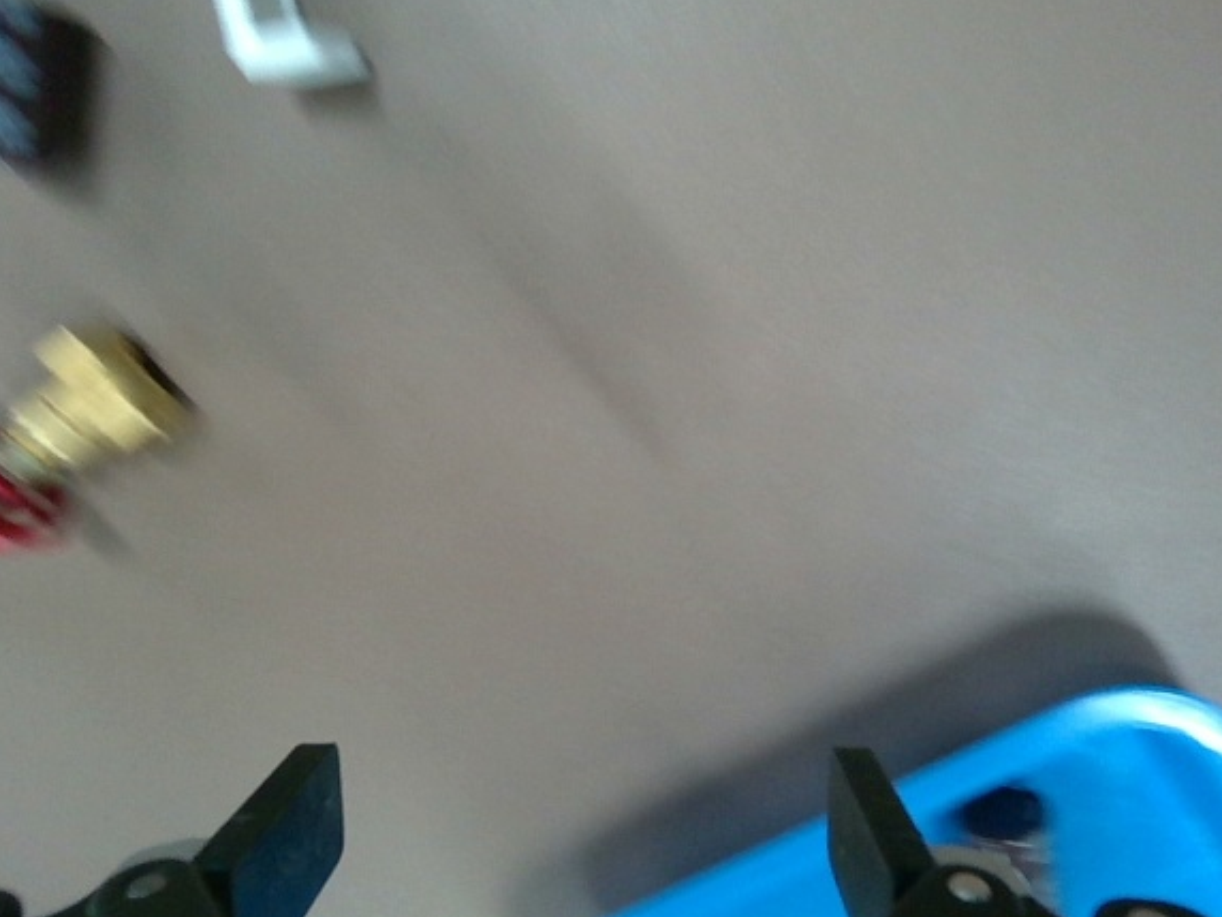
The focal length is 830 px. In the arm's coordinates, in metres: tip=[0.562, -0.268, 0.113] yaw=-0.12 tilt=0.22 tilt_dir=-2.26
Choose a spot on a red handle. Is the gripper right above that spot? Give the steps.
Red handle: pixel (5, 496)
Going straight down, the gripper lands at: (648, 570)
Error right in the picture ≈ -0.207 m
Error up in the picture ≈ 0.030 m
Picture right, in the arm's axes = (cos(yaw), sin(yaw)) = (cos(-0.12), sin(-0.12)) = (0.993, -0.120)
Picture up, in the arm's axes = (-sin(yaw), cos(yaw)) = (0.120, 0.993)
Move = error right × picture right + error up × picture up = -0.207 × (0.993, -0.120) + 0.030 × (0.120, 0.993) = (-0.202, 0.055) m
New position = tip + move = (0.562, -0.268) + (-0.202, 0.055) = (0.360, -0.213) m
Length of the move = √((-0.202)² + 0.055²) = 0.209 m
Lined up (within 0.02 m)? 0.209 ≥ 0.02, so no
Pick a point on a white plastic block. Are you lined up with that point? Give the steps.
White plastic block: pixel (278, 22)
Going straight down, the gripper lands at: (648, 570)
Error right in the picture ≈ -0.099 m
Error up in the picture ≈ 0.167 m
Picture right, in the arm's axes = (cos(yaw), sin(yaw)) = (cos(-0.12), sin(-0.12)) = (0.993, -0.120)
Picture up, in the arm's axes = (-sin(yaw), cos(yaw)) = (0.120, 0.993)
Move = error right × picture right + error up × picture up = -0.099 × (0.993, -0.120) + 0.167 × (0.120, 0.993) = (-0.078, 0.178) m
New position = tip + move = (0.562, -0.268) + (-0.078, 0.178) = (0.484, -0.090) m
Length of the move = √((-0.078)² + 0.178²) = 0.194 m
Lined up (within 0.02 m)? 0.194 ≥ 0.02, so no
